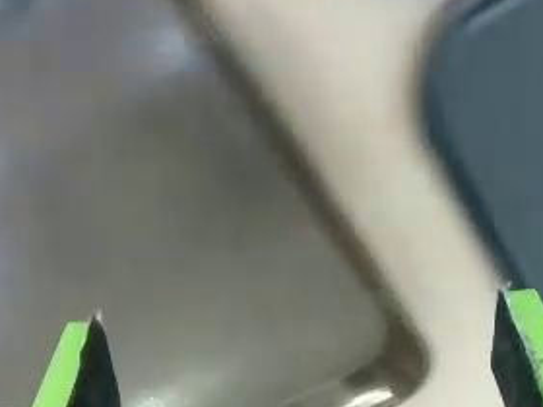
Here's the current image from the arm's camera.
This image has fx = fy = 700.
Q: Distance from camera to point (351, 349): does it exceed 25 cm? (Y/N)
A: Y.
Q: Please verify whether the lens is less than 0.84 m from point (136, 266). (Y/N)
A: Y.
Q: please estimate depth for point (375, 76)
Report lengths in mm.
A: 333 mm.
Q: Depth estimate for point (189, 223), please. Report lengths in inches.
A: 14.0 in.
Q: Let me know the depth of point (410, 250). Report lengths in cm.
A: 36.7 cm.
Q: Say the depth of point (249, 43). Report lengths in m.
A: 0.327 m.
